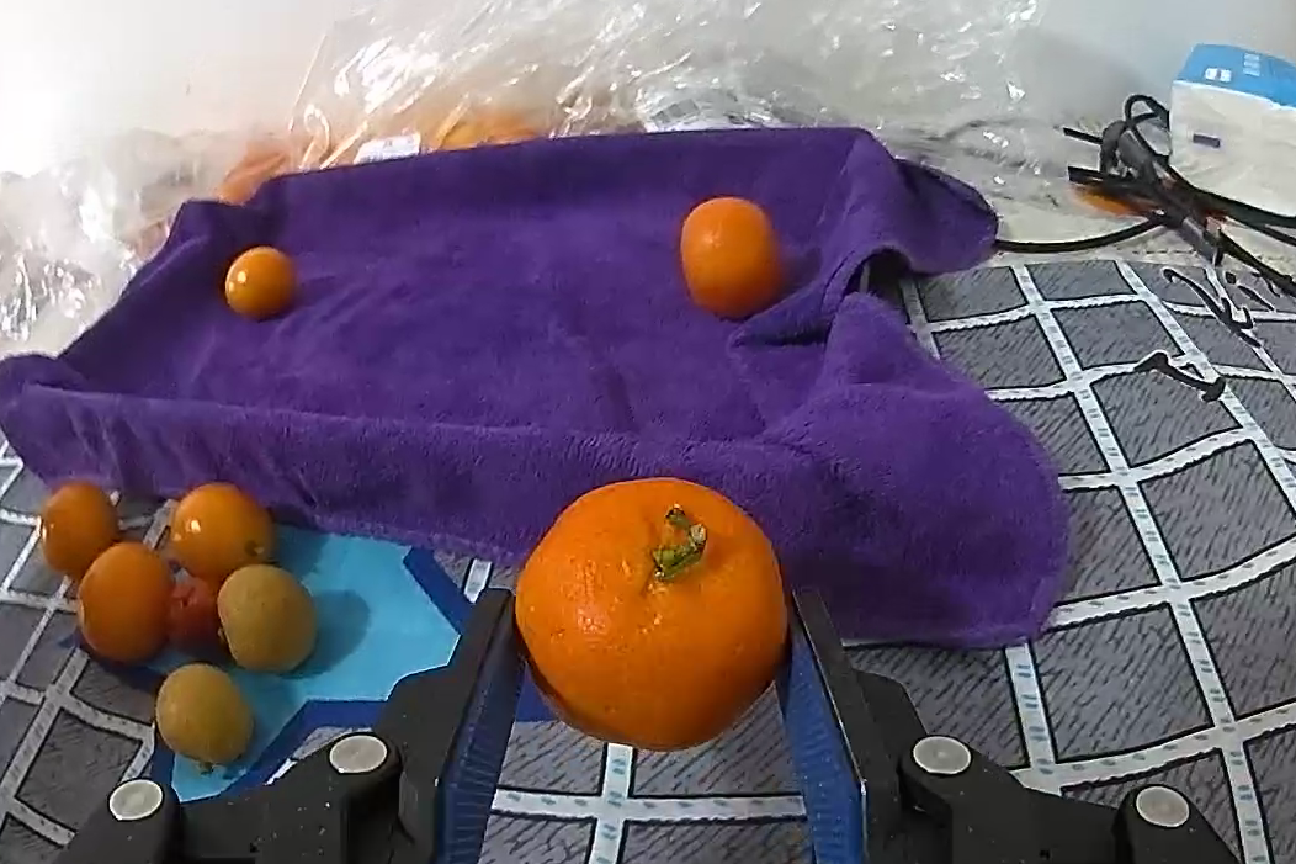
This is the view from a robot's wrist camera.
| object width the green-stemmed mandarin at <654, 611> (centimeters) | 4 |
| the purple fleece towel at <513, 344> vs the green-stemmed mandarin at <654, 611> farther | purple fleece towel |
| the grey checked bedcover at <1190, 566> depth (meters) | 0.15 |
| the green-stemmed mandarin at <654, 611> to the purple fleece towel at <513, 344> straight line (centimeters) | 18 |
